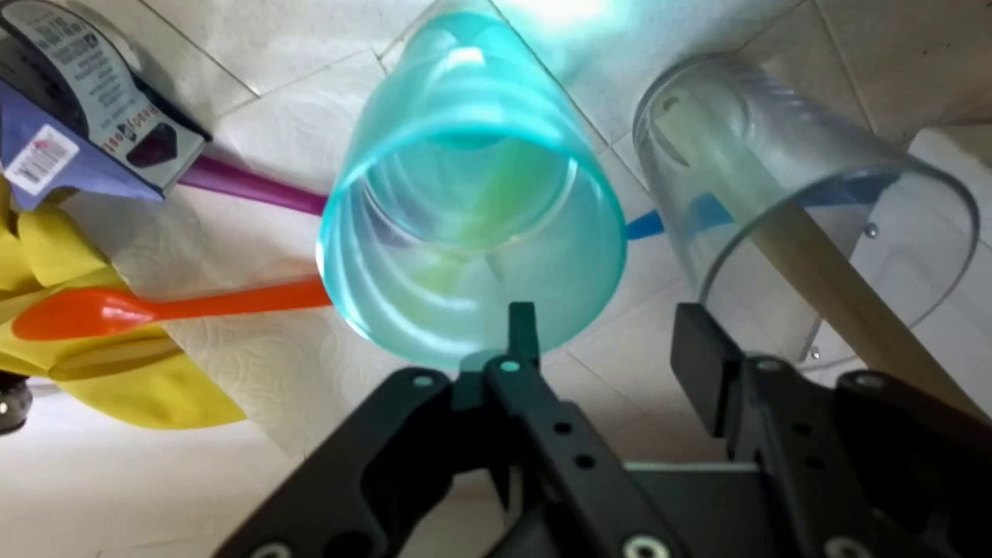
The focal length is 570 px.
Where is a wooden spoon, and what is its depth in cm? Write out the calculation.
Position in the image: (845, 291)
Opposite edges: (795, 289), (838, 250)
Size in the image = sqrt((838 - 795)**2 + (289 - 250)**2) = 58 px
Actual size ~ 2.0 cm
Depth = focal length * actual size / size in the image = 570 * 2.0 / 58 = 19.7 cm
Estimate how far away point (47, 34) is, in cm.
21.0
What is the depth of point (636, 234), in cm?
33.4
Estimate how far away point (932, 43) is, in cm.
27.2
